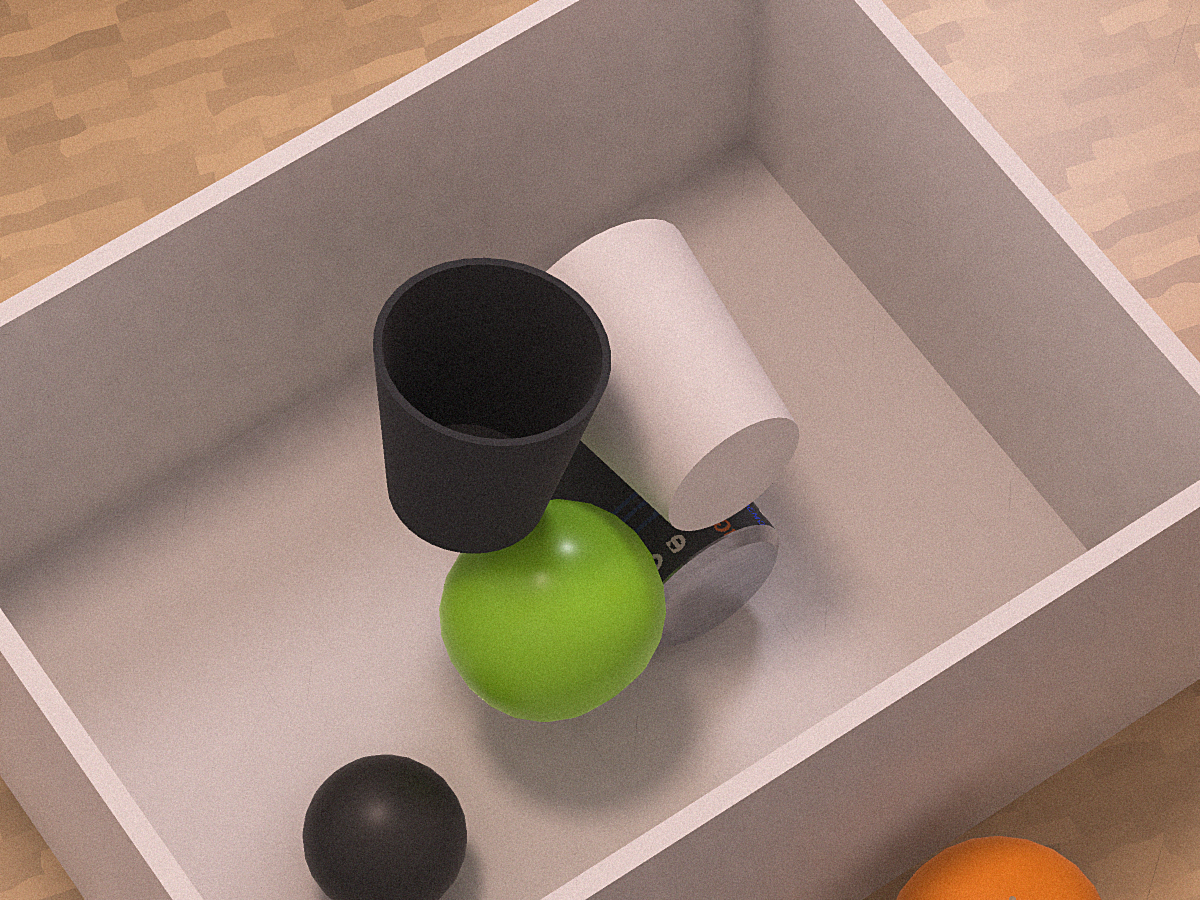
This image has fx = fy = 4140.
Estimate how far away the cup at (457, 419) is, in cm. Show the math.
Real span ≈ 10.2 cm
Endpoints: (406, 525), (533, 267)
Span in pixels = √((533 − 406)² + (525 − 267)²) = 288 px
Distance from the camera = focal length × real span / span in pixels = 4140 × 10.2 / 288 = 146.6 cm
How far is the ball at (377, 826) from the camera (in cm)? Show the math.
Real span ≈ 5.8 cm
Endpoints: (303, 826), (465, 826)
Span in pixels = 465 − 303 = 162 px
Distance from the camera = focal length × real span / span in pixels = 4140 × 5.8 / 162 = 148.2 cm
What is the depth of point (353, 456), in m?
1.607
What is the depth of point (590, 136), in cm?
159.4
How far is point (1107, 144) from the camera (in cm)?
168.4
